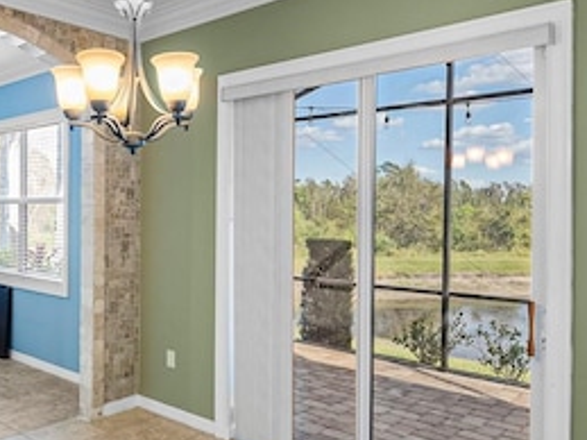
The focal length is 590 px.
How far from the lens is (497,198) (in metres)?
3.02

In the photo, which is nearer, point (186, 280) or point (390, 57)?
point (390, 57)

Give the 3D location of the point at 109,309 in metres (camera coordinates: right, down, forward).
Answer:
(-1.32, 0.64, 3.98)

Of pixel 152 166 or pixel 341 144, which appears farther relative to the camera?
pixel 152 166

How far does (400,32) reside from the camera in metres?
3.10

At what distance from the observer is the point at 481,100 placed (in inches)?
119

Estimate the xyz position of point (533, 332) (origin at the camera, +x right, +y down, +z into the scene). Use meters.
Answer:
(0.97, 0.48, 2.82)

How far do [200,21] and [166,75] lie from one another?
196 cm

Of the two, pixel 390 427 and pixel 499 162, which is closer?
pixel 499 162

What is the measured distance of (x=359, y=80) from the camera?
10.7 feet

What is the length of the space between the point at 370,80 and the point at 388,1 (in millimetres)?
396

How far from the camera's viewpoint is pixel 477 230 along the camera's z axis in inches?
122

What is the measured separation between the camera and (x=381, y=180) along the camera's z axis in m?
3.25

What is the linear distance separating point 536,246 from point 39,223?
4207 millimetres

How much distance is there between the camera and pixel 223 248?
3702 millimetres

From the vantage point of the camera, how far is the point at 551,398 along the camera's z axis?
2.73 metres

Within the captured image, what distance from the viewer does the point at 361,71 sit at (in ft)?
10.5

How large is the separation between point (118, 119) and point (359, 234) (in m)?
1.54

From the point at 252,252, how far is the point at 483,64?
5.16ft

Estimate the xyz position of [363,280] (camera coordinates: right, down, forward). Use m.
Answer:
(0.32, 0.32, 3.27)

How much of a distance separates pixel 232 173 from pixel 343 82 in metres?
0.89
